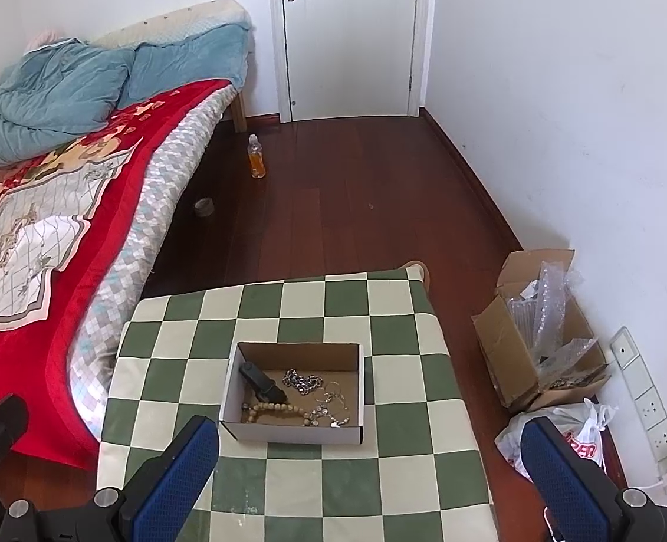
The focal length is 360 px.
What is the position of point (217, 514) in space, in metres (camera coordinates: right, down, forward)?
(-0.161, 0.309, 0.379)

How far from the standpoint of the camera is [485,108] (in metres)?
1.402

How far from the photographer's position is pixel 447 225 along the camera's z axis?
1472mm

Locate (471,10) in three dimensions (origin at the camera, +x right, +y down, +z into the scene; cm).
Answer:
(59.7, -126.4, 130.4)

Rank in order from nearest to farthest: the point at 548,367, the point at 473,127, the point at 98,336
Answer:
the point at 98,336
the point at 548,367
the point at 473,127

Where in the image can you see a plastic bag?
(572, 437)

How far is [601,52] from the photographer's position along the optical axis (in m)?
0.626

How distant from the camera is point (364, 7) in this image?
1764mm

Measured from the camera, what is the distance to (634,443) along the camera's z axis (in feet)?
1.963

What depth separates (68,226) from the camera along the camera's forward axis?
790 millimetres

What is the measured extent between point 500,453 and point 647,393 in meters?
0.420

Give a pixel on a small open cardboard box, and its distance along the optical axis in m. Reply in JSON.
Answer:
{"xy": [230, 387], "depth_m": 0.448}

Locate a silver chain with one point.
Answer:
(302,381)

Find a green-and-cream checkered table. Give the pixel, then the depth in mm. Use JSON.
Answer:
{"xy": [313, 534], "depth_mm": 360}

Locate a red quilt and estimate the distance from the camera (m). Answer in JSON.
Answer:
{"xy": [95, 276], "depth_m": 0.664}

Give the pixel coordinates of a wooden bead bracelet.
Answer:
(278,409)

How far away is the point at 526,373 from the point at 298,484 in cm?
63.7

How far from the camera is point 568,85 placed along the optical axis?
80.5 centimetres

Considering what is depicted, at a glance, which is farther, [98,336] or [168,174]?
[168,174]

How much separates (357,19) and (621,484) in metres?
2.499

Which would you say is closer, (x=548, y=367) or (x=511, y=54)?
(x=548, y=367)

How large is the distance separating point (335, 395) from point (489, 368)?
1.922 feet

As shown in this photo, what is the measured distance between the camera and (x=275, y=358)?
50.8 cm
